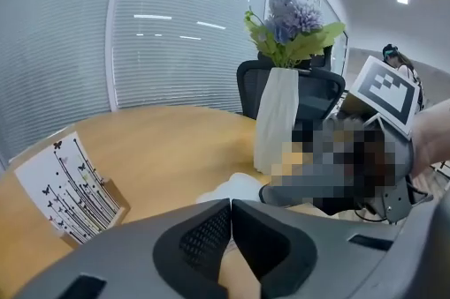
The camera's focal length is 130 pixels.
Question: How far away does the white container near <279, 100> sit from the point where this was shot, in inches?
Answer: That's 8.2 in.

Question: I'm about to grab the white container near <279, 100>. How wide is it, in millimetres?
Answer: 65 mm

